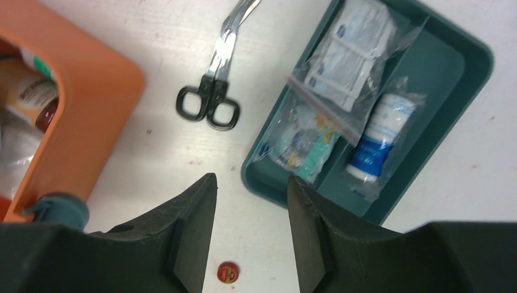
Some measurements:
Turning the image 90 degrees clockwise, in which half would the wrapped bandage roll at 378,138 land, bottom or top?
bottom
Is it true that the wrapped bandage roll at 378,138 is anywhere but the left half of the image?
yes
